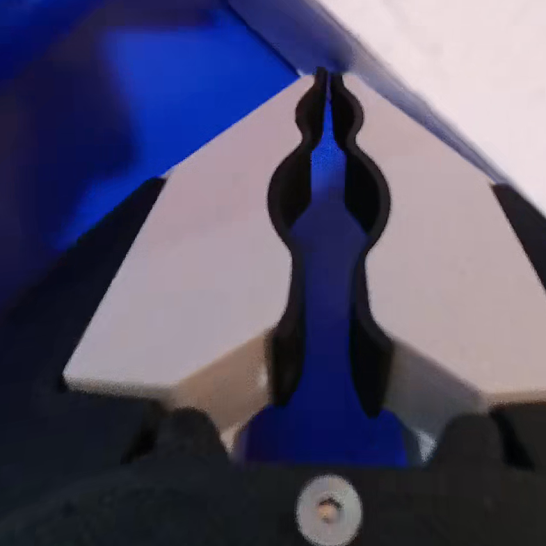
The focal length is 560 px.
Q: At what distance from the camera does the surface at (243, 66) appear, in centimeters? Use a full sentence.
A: The surface at (243, 66) is at a depth of 16.5 centimeters.
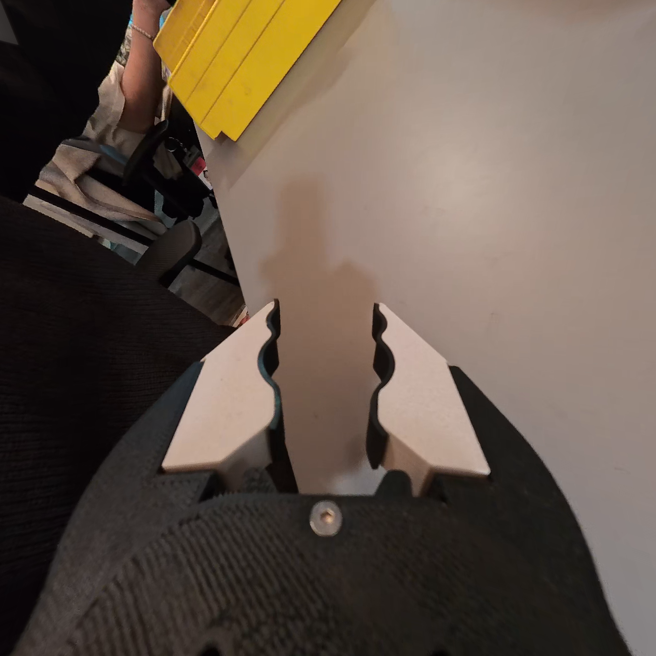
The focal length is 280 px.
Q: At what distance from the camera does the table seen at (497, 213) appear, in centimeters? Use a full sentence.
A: The table seen at (497, 213) is at a depth of 18.1 centimeters.
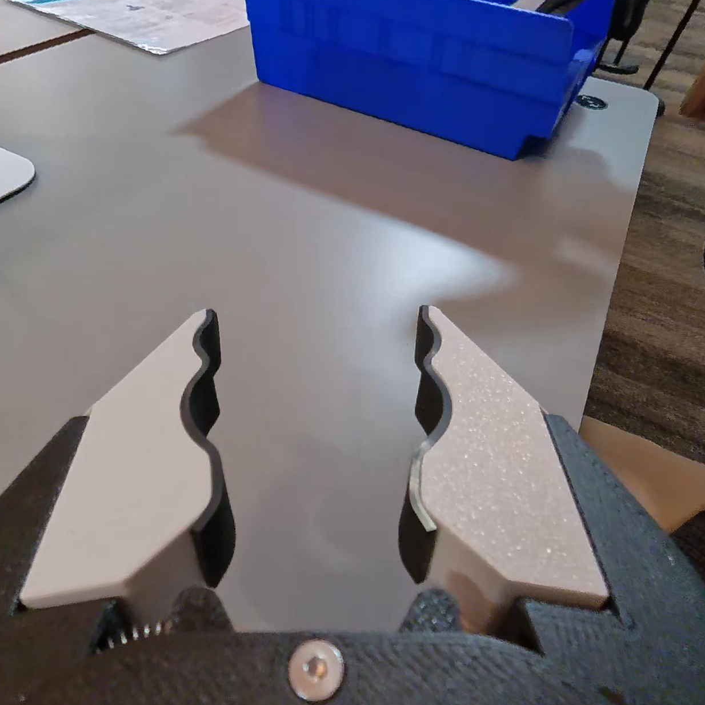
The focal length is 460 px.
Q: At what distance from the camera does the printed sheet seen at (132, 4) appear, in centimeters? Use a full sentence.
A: The printed sheet seen at (132, 4) is at a depth of 56.9 centimeters.
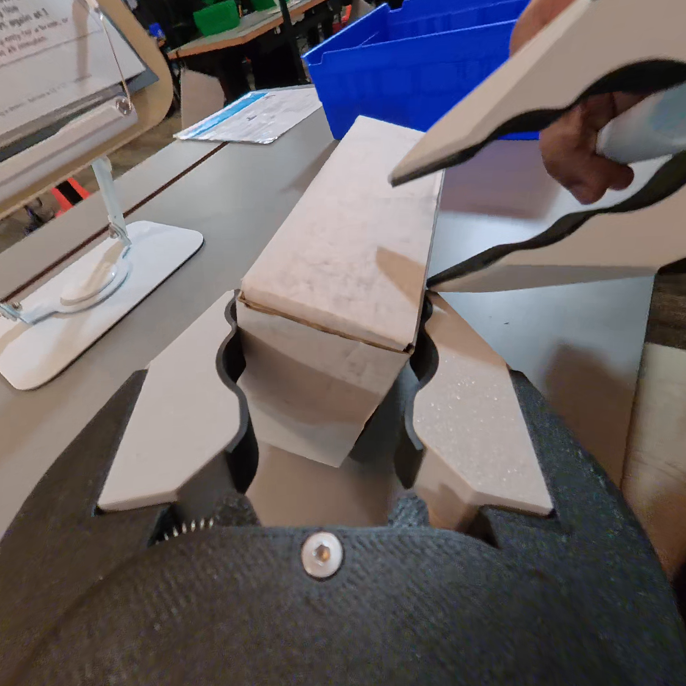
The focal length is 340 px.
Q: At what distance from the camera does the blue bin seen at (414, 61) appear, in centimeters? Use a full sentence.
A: The blue bin seen at (414, 61) is at a depth of 33.1 centimeters.
